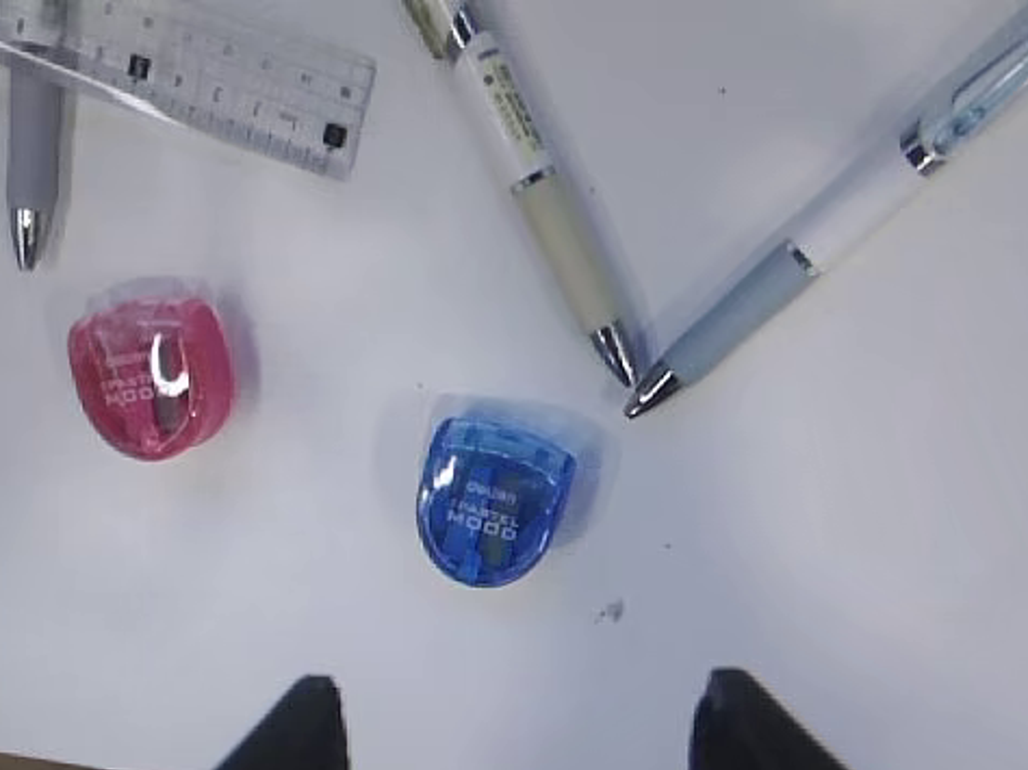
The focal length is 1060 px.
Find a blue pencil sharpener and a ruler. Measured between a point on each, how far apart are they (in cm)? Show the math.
Blue pencil sharpener: pixel (497, 482), depth: about 26.3 cm
Ruler: pixel (207, 66), depth: about 26.5 cm
Gap in the image plane: about 12.5 cm
Depth gap = 26.5 - 26.3 = 0.2 cm
Distance = sqrt(gap in the image plane^2 + depth gap^2) = sqrt(12.5^2 + 0.2^2) = 12.5 cm
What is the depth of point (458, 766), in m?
0.306
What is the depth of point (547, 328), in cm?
27.0
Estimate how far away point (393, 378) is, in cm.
28.0
